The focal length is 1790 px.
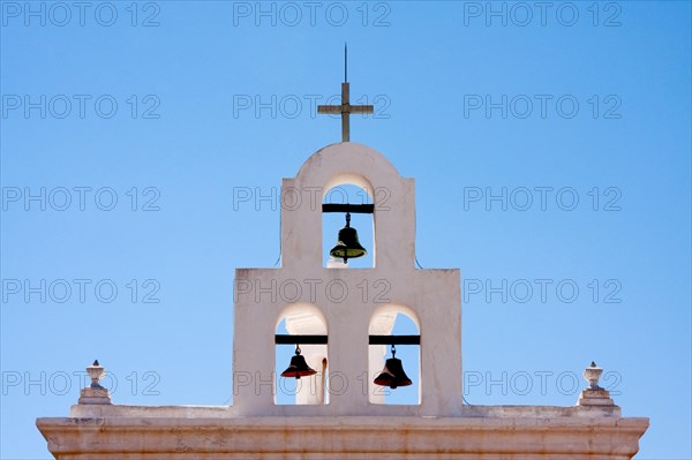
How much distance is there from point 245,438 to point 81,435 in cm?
186

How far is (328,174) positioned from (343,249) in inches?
52.5

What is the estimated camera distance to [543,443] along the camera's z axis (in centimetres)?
2052

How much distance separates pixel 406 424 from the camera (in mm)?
20297

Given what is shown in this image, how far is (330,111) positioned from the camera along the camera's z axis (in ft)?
72.6

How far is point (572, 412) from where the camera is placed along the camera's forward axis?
20875 millimetres

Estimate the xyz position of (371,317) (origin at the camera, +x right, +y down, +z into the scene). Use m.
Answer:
(0.31, 1.04, 21.12)

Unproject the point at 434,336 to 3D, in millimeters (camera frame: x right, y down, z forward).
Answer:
(1038, 1248, 21047)

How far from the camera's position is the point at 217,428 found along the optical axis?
20281mm

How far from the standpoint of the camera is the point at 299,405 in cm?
2070

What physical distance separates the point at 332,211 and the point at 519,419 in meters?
3.52

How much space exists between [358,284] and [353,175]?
139 centimetres

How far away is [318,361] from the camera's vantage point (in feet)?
78.0

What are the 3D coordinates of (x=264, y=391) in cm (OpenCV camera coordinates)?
(-94, 187, 2067)

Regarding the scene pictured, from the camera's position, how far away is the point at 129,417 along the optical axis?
20.4 m

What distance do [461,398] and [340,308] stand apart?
1772 mm

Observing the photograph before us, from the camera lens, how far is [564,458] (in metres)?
20.5

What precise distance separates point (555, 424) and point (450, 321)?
176 centimetres
